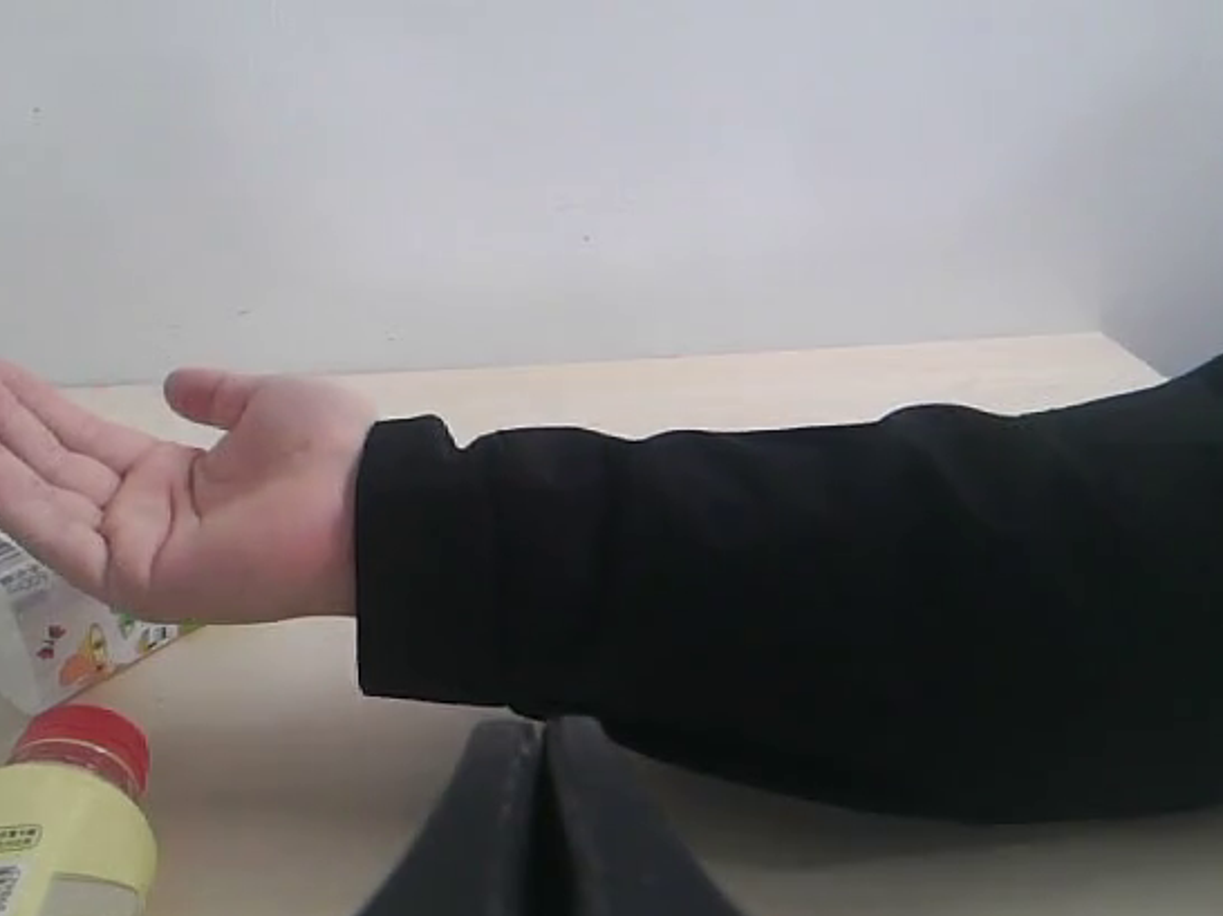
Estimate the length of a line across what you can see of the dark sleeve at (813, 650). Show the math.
True span ≈ 10.4 cm
Endpoints: (795, 430), (826, 798)
Apparent span = √((826 − 795)² + (798 − 430)²) = 369 px
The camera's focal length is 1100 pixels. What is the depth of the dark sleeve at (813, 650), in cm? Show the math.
Distance from the camera = focal length × true span ÷ apparent span = 1100 × 10.4 ÷ 369 = 31.0 cm
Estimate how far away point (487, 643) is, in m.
0.292
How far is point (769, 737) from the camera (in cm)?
29.5
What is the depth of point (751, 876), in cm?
34.9
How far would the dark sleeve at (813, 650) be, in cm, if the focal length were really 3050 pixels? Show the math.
Distance from the camera = focal length × true span ÷ apparent span = 3050 × 10.4 ÷ 369 = 86.0 cm
